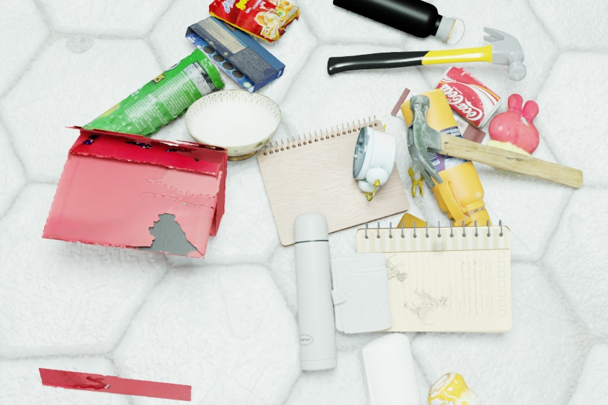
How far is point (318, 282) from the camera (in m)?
0.899
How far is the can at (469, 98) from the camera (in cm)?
105.4
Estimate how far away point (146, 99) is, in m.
0.944
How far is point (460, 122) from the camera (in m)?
1.054
